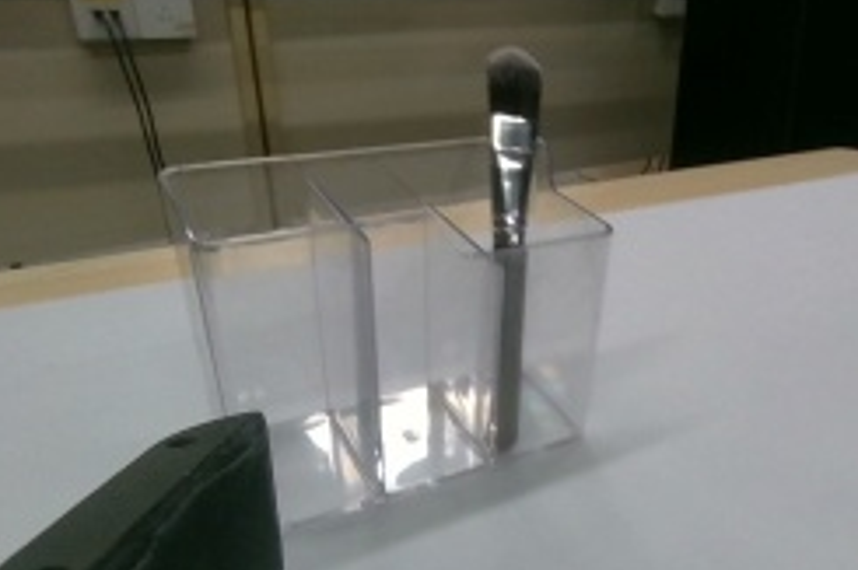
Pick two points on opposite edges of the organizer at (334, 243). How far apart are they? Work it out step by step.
Actual size: about 12.5 cm
Edge pixels: (207, 353), (608, 251)
Apparent size = sqrt((608 - 207)^2 + (353 - 251)^2) = 414 px
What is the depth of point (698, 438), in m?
0.300
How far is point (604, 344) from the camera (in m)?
0.356
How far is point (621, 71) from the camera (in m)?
1.775
